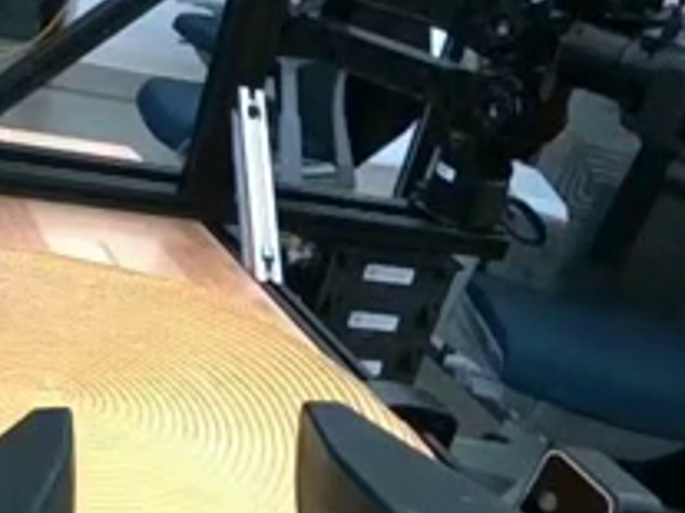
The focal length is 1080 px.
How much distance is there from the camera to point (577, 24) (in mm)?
887

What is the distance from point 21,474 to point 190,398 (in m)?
0.457

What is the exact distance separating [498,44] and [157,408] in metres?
0.515

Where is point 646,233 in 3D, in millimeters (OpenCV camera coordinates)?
(623, -48, 2471)

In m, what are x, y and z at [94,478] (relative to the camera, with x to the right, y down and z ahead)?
(-0.103, 0.093, 0.438)

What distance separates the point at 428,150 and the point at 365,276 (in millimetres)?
143

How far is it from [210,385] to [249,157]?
267mm

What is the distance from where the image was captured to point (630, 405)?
2064 mm

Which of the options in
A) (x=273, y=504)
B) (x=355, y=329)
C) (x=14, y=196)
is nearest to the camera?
(x=273, y=504)

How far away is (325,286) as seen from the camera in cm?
89.5

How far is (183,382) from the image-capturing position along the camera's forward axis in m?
0.548

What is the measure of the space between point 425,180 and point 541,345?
1.170 m

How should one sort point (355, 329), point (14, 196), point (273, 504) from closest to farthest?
point (273, 504), point (14, 196), point (355, 329)

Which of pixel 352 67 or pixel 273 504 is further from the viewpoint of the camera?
pixel 352 67

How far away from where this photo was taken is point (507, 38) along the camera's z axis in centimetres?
90.8

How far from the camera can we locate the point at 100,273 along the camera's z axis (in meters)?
0.653

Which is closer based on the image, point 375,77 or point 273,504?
point 273,504

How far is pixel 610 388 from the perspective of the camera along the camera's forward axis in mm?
2052

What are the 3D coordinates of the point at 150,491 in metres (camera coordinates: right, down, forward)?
(-0.081, 0.099, 0.444)

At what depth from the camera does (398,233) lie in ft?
2.990

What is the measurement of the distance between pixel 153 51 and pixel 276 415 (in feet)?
13.014

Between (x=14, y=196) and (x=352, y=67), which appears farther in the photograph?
(x=352, y=67)

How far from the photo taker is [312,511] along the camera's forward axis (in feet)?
0.328
